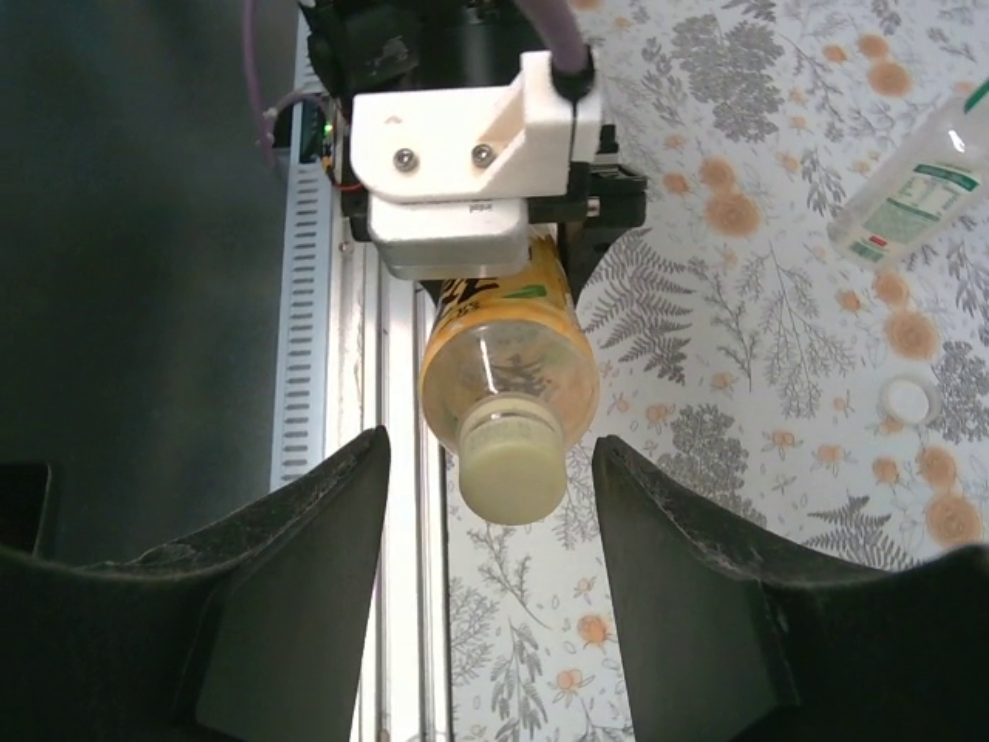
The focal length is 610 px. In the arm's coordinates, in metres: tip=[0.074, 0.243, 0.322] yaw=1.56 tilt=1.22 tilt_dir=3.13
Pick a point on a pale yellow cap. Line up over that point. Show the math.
Pale yellow cap: at (515, 464)
Where the gripper would land: (491, 455)
Error right in the picture: about 0.006 m
Error up in the picture: about -0.002 m
Picture right, in the arm's axes = (cos(yaw), sin(yaw)) = (cos(1.56), sin(1.56)) = (0.011, 1.000)
Picture up, in the arm's axes = (-sin(yaw), cos(yaw)) = (-1.000, 0.011)
Move = error right * picture right + error up * picture up = 0.006 * (0.011, 1.000) + (-0.002) * (-1.000, 0.011) = (0.002, 0.006) m
New position = tip + move = (0.074, 0.243) + (0.002, 0.006) = (0.076, 0.249) m
Length of the move = sqrt(0.002^2 + 0.006^2) = 0.006 m
Lined up before moving (within 0.02 m)? 0.006 < 0.02, so yes
